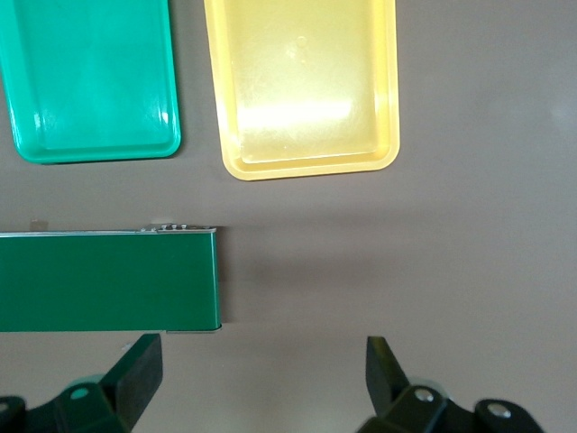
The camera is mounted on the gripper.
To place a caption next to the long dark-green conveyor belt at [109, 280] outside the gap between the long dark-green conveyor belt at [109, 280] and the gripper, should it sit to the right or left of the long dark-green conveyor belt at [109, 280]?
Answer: Left
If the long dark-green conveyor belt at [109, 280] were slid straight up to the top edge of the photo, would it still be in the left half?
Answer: Yes
